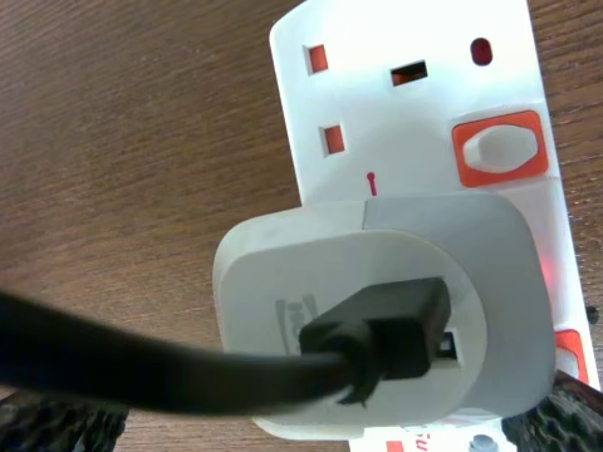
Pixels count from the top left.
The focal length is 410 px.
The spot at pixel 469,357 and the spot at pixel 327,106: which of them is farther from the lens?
the spot at pixel 327,106
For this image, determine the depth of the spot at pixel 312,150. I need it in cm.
11.9 centimeters
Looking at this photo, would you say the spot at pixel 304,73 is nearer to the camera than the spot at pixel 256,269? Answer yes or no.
no
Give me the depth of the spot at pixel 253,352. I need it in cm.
9.1 centimeters
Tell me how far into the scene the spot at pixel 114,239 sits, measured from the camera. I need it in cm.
18.3 centimeters
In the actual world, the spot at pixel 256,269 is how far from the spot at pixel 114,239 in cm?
11.9 centimeters
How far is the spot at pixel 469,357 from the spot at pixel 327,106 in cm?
7.6 centimeters
